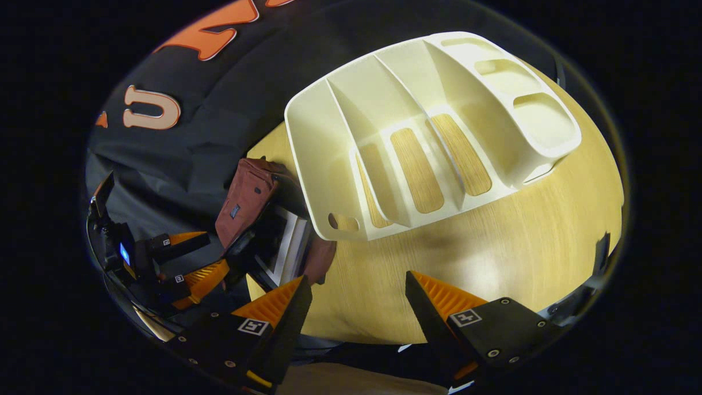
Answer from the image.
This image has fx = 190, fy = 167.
Depth-wise, pixel 282,227 or pixel 331,122: which comes first?
Answer: Pixel 331,122.
pixel 502,247 further than 0.4 meters from cam
Yes or no?
Answer: No.
how far away is pixel 504,190 from the camera in this shot
Answer: About 0.210 meters.
Which one is closer up, pixel 411,124 or pixel 309,179?
Answer: Pixel 309,179.
